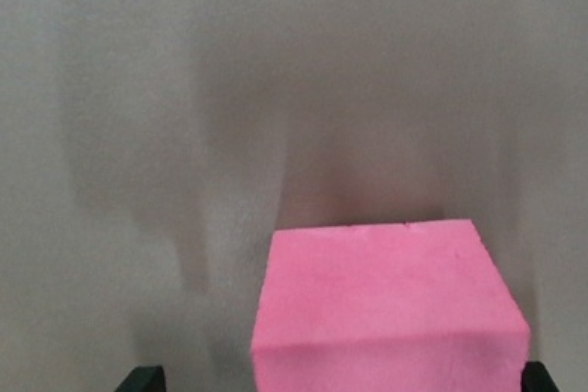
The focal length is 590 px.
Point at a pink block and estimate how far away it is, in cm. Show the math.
Pixel: (391, 346)
Opposite edges: (255, 370), (520, 370)
Apparent size = 520 - 255 = 265 px
Actual size ≈ 5.7 cm
Distance from the camera = focal length · actual size / apparent size = 590 · 5.7 / 265 = 12.7 cm
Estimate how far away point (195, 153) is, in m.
0.16
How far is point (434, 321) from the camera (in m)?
0.13
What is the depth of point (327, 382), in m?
0.12
